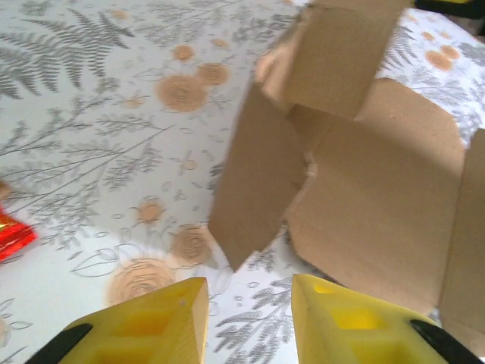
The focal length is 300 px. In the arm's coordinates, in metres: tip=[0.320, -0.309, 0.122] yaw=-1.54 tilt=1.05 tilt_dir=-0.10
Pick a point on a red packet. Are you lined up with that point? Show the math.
Red packet: at (16, 234)
Going straight down, the gripper lands at: (212, 331)
Error right in the image ≈ -0.118 m
Error up in the image ≈ 0.046 m
Image right, in the arm's axes = (cos(yaw), sin(yaw)) = (cos(-1.54), sin(-1.54)) = (0.031, -1.000)
Image up, in the arm's axes = (-sin(yaw), cos(yaw)) = (1.000, 0.031)
Move = error right × image right + error up × image up = -0.118 × (0.031, -1.000) + 0.046 × (1.000, 0.031) = (0.042, 0.119) m
New position = tip + move = (0.320, -0.309) + (0.042, 0.119) = (0.362, -0.190) m
Length of the move = √(0.042² + 0.119²) = 0.126 m
Lined up (within 0.02 m)? 0.126 ≥ 0.02, so no
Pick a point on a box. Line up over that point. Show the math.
Box: at (341, 153)
Going straight down, the gripper lands at: (212, 331)
Error right in the image ≈ 0.113 m
Error up in the image ≈ 0.151 m
Image right, in the arm's axes = (cos(yaw), sin(yaw)) = (cos(-1.54), sin(-1.54)) = (0.031, -1.000)
Image up, in the arm's axes = (-sin(yaw), cos(yaw)) = (1.000, 0.031)
Move = error right × image right + error up × image up = 0.113 × (0.031, -1.000) + 0.151 × (1.000, 0.031) = (0.155, -0.108) m
New position = tip + move = (0.320, -0.309) + (0.155, -0.108) = (0.475, -0.417) m
Length of the move = √(0.155² + (-0.108)²) = 0.189 m
Lined up before moving (within 0.02 m)? 0.189 ≥ 0.02, so no
